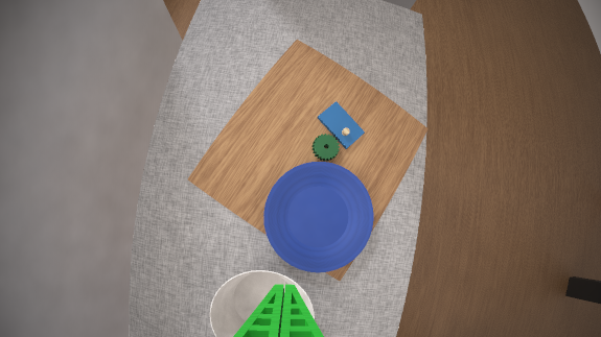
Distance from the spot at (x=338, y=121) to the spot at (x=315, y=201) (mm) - 149 millimeters
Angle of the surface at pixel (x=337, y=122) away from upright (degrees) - 90 deg
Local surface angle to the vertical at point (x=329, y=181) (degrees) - 65 deg
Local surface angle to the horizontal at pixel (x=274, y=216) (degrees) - 28 deg
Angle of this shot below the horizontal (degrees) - 79 deg
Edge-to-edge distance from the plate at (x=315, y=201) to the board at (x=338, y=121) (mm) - 40 millimeters
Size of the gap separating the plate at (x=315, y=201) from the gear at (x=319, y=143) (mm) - 9 millimeters
